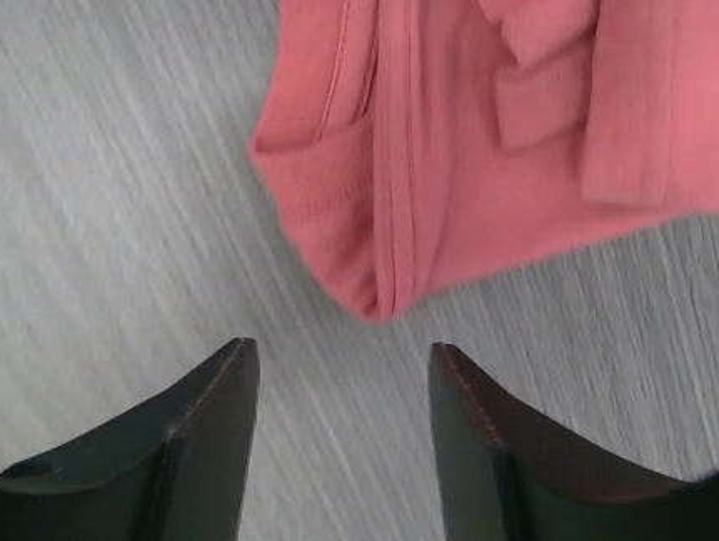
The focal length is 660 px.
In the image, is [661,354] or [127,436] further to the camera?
[661,354]

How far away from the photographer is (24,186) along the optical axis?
0.588ft

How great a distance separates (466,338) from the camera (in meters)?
0.20

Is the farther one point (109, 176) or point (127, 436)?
point (109, 176)

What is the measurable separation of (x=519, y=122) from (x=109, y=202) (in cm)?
11.5

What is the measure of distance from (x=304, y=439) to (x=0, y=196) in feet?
0.38

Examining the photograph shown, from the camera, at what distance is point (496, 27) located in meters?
0.17

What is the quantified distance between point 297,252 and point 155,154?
1.90 inches

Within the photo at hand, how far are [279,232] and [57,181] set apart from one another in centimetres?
6.3

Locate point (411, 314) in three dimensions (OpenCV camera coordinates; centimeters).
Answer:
(1.6, 1.4, 20.1)

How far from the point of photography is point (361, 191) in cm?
17.9

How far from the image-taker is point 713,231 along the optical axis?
0.20 meters

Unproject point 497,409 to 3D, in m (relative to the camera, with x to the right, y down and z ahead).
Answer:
(0.022, 0.022, 0.102)

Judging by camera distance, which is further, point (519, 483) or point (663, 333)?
point (663, 333)

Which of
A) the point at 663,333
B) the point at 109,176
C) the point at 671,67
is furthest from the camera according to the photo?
the point at 663,333

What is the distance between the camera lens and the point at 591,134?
0.561 feet

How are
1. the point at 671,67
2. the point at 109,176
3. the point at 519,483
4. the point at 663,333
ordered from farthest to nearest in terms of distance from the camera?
the point at 663,333
the point at 109,176
the point at 671,67
the point at 519,483

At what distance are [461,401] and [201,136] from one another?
0.11 meters

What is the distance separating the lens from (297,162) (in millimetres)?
176

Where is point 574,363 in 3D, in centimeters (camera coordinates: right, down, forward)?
(6.9, 3.0, 21.1)

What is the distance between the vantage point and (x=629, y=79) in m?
0.16

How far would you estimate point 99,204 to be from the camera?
7.18 inches

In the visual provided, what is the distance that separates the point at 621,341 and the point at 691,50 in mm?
92
